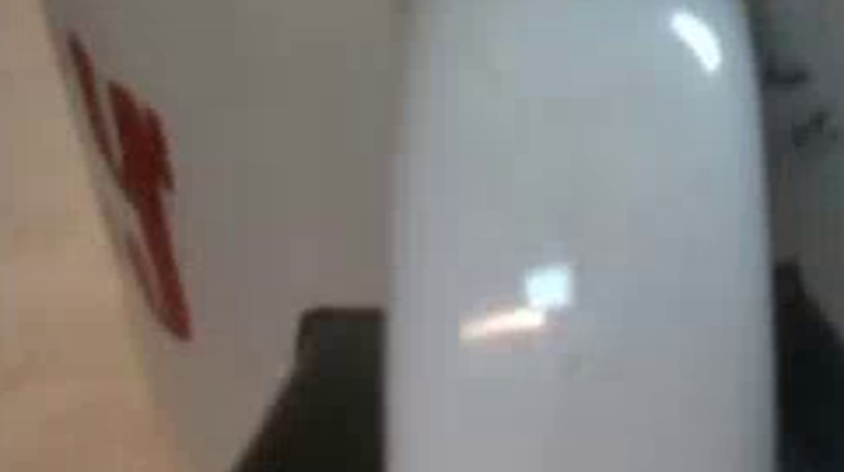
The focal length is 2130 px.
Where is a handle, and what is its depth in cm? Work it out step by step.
Location: (579, 253)
Endpoints: (393, 297), (768, 297)
Apparent span = 768 - 393 = 375 px
Real span ≈ 1.6 cm
Depth = focal length * real span / apparent span = 2130 * 1.6 / 375 = 9.1 cm
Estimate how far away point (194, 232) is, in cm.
13.6
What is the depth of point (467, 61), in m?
0.093
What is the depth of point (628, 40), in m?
0.094
